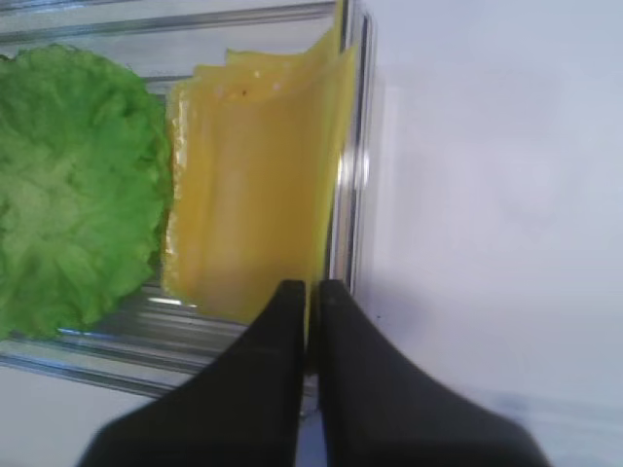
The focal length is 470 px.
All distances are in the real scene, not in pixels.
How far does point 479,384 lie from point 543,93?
0.115 m

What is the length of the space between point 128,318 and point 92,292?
3.2 centimetres

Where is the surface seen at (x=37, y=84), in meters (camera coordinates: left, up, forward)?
(0.119, 0.058, 0.207)

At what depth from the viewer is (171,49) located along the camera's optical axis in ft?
0.767

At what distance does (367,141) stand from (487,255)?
6.7 cm

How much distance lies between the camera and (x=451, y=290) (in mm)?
191

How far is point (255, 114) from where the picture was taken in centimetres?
18.0

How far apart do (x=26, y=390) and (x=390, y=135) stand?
234mm

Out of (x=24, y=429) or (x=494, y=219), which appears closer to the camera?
(x=494, y=219)

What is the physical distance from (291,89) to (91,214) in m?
0.102

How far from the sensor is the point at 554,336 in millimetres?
179

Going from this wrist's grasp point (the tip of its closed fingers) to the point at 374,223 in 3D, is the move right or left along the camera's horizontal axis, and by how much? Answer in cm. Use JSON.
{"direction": "right", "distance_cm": 2.6}

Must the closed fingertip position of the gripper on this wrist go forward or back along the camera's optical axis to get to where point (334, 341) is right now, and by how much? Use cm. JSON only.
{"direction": "back", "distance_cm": 3.6}

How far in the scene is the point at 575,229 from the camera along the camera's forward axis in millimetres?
178

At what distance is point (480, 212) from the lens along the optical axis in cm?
18.8

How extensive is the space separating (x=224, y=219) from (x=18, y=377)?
174 millimetres

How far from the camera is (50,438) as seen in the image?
9.90 inches

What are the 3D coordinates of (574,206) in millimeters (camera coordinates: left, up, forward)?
(-97, 4, 178)

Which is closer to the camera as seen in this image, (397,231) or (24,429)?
(397,231)

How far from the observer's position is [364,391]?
6.7cm

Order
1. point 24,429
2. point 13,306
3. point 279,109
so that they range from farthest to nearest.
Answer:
point 24,429, point 13,306, point 279,109

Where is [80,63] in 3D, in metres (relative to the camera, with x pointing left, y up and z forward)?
(0.100, 0.067, 0.206)

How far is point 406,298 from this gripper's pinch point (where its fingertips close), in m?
0.084

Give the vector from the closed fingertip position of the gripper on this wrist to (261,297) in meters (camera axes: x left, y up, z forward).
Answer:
(0.018, -0.002, 0.042)

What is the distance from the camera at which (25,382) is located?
0.258 meters

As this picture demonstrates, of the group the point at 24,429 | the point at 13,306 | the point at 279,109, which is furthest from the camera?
the point at 24,429

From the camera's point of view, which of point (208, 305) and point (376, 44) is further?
point (376, 44)
